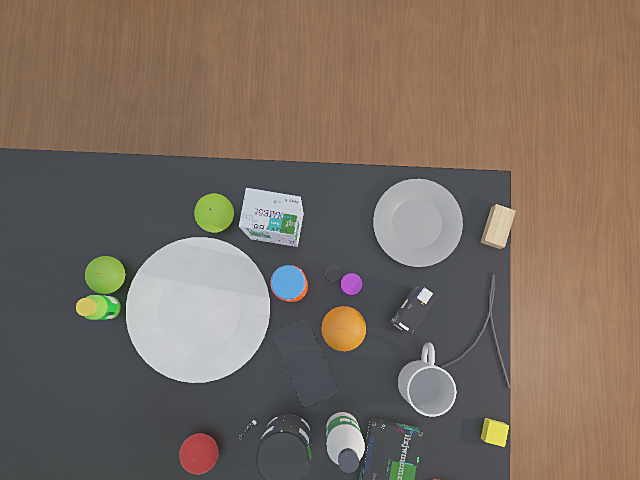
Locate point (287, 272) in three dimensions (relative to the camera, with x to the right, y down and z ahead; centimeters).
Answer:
(-5.4, 5.4, 94.0)

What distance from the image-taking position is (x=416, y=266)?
105.5 centimetres

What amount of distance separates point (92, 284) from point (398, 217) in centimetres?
57.4

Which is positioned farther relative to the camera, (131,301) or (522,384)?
(522,384)

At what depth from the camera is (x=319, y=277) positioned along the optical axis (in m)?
1.067

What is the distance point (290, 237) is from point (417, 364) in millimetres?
316

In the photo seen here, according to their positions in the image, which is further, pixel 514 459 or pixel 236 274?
pixel 514 459

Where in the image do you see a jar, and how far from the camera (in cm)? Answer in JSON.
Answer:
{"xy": [284, 449], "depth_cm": 87.9}

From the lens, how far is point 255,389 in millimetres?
1041

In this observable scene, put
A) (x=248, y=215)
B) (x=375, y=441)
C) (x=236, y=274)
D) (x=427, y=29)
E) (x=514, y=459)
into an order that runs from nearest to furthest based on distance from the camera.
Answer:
1. (x=248, y=215)
2. (x=375, y=441)
3. (x=236, y=274)
4. (x=514, y=459)
5. (x=427, y=29)

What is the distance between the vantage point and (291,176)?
43.02 inches

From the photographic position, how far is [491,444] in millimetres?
1028

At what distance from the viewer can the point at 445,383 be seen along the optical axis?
99.5 centimetres

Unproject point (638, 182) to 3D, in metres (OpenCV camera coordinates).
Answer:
(1.006, -0.182, 1.782)

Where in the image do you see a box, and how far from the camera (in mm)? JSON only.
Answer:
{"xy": [271, 217], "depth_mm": 920}

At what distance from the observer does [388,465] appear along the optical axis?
3.232 feet

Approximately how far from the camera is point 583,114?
5.942 feet

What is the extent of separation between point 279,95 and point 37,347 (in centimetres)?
109.2

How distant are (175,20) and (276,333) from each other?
4.159 feet
